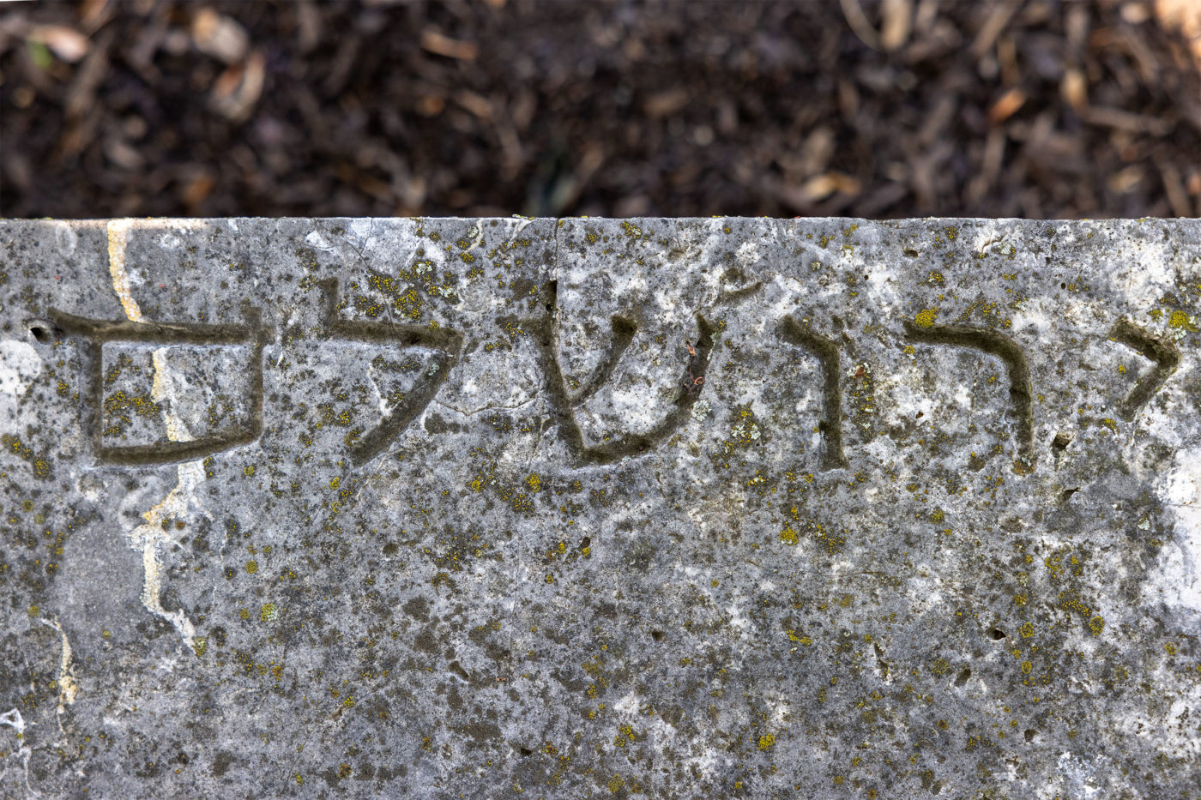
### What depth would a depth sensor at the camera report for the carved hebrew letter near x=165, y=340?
244 mm.

